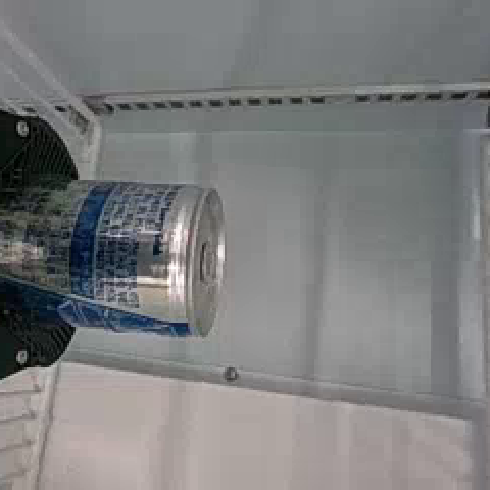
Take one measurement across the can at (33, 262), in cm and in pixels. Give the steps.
Real span ≈ 4.7 cm
Endpoints: (32, 308), (37, 186)
Span in pixels = √((37 − 32)² + (308 − 186)²) = 122 px
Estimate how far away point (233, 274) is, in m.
0.32
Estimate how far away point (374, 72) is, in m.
0.26
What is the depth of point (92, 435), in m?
0.30
